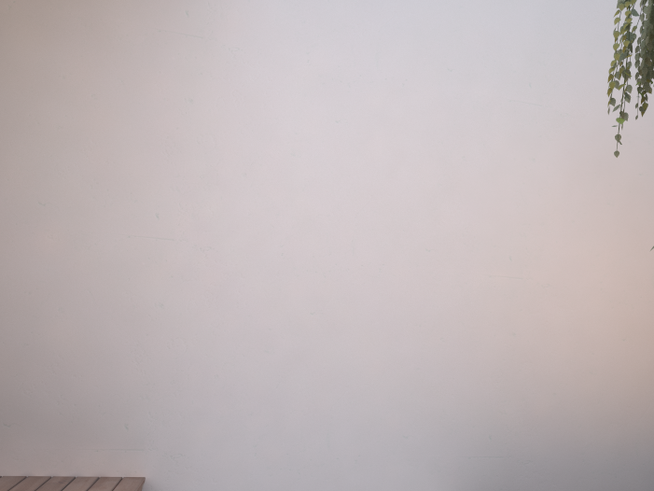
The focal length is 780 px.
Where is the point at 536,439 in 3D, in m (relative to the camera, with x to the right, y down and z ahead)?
(1.01, 0.96, 3.75)

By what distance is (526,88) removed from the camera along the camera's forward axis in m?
3.86

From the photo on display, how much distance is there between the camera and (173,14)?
3.77 m

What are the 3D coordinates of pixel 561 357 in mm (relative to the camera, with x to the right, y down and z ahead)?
(1139, 557, 3781)

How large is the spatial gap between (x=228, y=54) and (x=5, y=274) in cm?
124

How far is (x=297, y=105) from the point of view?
377cm

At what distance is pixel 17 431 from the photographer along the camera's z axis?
3.61m

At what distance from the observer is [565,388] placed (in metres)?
3.77

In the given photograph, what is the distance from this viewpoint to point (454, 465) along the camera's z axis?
3.71 meters

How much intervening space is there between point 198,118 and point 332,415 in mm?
1426

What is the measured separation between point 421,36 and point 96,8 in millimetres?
1330

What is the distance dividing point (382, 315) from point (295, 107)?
1013 millimetres

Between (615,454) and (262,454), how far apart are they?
170 centimetres

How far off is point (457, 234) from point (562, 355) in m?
0.81

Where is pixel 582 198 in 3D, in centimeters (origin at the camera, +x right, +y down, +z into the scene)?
(125, -25, 384)

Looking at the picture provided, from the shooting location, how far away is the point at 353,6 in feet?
12.5

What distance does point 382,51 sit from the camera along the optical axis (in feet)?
12.5

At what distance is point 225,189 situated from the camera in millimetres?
3730
